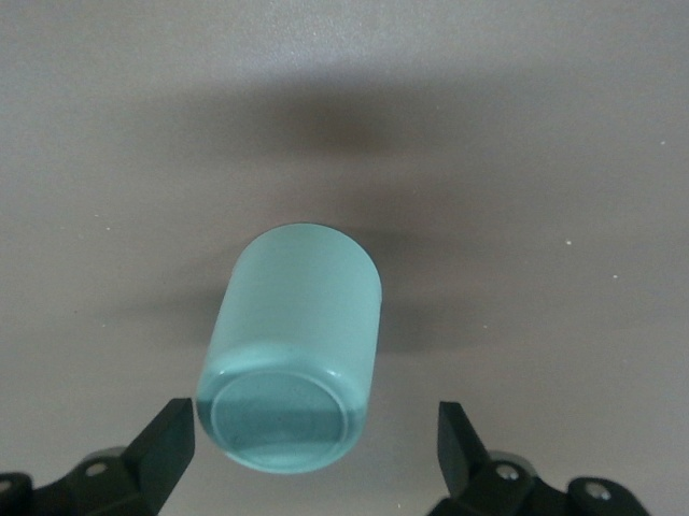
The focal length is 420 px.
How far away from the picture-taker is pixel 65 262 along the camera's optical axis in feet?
0.662

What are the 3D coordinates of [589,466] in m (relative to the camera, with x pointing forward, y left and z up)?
(0.255, -0.150, -0.128)

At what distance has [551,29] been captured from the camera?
158 millimetres

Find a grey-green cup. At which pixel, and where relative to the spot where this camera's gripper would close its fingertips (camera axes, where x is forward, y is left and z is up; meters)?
[292, 344], offset (-0.038, 0.006, 0.034)

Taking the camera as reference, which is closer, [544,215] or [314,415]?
[314,415]

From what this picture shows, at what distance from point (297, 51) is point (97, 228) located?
12.3cm

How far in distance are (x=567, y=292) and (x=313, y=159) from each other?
140mm

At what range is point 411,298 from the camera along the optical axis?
0.208 metres

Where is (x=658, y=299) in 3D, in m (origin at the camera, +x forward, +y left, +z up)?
(0.206, -0.155, -0.020)

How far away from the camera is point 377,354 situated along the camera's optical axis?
22.2cm

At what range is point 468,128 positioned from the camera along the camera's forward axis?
17.3cm

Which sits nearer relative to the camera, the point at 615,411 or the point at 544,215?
the point at 544,215

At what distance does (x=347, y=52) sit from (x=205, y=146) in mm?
71

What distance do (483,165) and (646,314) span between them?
120 mm

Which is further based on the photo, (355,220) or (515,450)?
(515,450)

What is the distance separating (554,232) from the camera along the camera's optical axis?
192mm

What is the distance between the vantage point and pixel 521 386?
0.230 meters

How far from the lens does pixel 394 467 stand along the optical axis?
0.845ft
